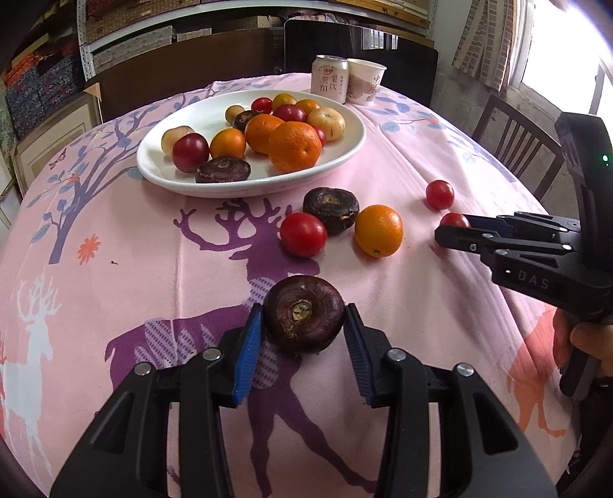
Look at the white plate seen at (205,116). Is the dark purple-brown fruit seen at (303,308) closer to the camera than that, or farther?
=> closer
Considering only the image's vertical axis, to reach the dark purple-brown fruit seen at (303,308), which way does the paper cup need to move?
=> down
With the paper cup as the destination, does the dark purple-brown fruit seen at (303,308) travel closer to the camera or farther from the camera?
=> farther
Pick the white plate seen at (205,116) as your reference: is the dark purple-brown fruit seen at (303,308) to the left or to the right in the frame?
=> right
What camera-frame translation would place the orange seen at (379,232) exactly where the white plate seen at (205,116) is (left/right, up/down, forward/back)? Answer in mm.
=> left 190 mm, up 181 mm, forward 126 mm
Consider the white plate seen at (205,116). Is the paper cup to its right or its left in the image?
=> right
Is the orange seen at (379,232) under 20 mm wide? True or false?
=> false
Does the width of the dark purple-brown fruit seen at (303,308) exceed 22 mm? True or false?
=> true
